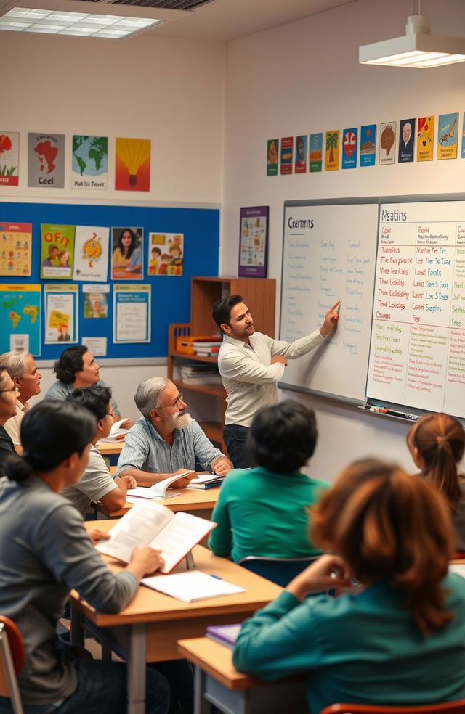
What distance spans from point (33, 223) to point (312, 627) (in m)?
5.06

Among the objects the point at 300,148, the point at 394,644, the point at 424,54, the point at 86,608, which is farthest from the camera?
the point at 300,148

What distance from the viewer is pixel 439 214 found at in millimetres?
4660

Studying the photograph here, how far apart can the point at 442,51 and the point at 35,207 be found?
11.2ft

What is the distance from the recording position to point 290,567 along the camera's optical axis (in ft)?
8.83

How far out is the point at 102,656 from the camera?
326 cm

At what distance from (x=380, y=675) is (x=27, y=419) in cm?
111

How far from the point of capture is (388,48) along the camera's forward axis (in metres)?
3.88

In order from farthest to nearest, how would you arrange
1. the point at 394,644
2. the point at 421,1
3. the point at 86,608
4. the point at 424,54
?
the point at 421,1
the point at 424,54
the point at 86,608
the point at 394,644

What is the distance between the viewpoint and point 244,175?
6645 millimetres

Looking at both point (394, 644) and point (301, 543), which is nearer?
point (394, 644)

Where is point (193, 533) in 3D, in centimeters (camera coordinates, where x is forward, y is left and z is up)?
(271, 12, -54)

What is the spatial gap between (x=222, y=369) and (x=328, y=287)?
0.87 m

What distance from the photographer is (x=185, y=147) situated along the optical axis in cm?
680

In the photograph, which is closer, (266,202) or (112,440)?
(112,440)

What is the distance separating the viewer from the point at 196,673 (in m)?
2.20

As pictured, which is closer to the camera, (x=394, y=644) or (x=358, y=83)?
(x=394, y=644)

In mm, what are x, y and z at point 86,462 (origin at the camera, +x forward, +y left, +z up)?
(2408, 395, -287)

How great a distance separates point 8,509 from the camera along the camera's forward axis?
2283 millimetres

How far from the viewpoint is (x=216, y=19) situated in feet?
19.8

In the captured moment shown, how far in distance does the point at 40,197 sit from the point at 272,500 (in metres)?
4.31

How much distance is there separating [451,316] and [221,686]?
288cm

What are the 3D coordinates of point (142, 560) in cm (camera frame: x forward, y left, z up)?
(262, 27, -60)
